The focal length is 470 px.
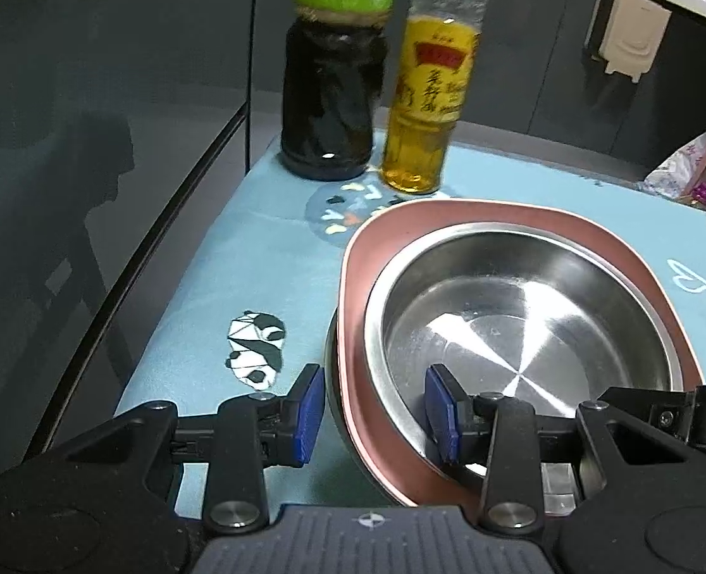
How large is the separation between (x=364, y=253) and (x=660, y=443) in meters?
0.123

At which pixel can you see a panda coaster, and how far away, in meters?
(255, 347), 0.256 meters

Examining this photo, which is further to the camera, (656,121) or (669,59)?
(656,121)

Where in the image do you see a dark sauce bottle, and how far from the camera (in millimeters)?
[336,50], 310 millimeters

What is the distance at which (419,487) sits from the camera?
12.3cm

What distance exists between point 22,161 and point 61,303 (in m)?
0.118

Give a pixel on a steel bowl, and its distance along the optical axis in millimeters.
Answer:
[524,322], 195 millimeters

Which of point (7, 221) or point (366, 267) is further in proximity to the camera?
point (7, 221)

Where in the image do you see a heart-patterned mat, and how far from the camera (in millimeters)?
(339, 211), 355 millimeters

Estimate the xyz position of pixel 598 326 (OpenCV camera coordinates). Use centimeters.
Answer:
(10.5, 1.8, 18.3)

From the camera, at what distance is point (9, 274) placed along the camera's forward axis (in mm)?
247

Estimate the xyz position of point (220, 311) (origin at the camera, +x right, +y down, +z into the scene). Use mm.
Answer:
(-78, 14, 272)

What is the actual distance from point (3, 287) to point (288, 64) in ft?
0.845

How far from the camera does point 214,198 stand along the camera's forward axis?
0.617 meters

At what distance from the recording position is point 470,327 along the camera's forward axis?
0.629 ft

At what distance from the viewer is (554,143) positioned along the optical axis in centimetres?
151.9

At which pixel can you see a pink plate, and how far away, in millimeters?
[356, 278], 169 millimeters

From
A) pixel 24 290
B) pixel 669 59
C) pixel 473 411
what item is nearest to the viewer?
pixel 473 411

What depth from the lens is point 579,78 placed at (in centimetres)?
132.7

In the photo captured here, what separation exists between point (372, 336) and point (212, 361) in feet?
0.426

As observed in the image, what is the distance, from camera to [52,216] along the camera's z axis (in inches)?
11.23

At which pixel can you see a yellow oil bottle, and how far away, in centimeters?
(433, 75), 31.2 centimeters

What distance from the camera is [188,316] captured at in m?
0.265
